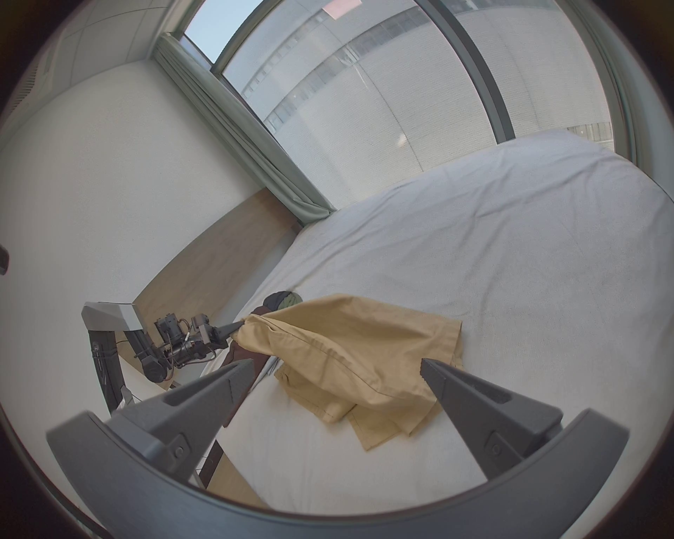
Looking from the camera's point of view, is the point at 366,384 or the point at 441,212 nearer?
the point at 366,384

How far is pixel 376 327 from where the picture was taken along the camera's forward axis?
0.30m

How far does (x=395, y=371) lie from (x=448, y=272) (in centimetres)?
25.6

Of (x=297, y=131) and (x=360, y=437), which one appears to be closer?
(x=360, y=437)

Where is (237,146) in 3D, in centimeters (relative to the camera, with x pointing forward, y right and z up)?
(109.4, -74.3, 91.9)

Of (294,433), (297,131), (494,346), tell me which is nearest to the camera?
(494,346)

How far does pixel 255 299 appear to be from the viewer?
93.9 cm

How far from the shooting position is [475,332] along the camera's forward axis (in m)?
0.25

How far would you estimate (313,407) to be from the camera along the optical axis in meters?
0.32

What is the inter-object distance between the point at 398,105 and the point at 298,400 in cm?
145.8

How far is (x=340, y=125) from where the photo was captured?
40.51 inches

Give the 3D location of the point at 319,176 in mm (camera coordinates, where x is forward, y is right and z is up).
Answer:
(1303, -128, 713)

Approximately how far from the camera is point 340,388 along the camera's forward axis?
0.833 ft

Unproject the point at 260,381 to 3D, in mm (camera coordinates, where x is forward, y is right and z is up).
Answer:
(470, -228, -335)

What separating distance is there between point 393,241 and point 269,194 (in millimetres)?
1191

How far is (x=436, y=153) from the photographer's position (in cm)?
95.3

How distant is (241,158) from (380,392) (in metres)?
1.58

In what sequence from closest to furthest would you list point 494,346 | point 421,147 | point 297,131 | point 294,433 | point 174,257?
point 494,346
point 294,433
point 174,257
point 421,147
point 297,131

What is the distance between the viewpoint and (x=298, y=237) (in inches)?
54.27

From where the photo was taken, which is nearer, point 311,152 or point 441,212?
point 441,212

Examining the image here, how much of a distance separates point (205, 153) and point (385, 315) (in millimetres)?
1606

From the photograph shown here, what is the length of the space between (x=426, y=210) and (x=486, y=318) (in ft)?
1.57

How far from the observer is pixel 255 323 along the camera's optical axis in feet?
1.19
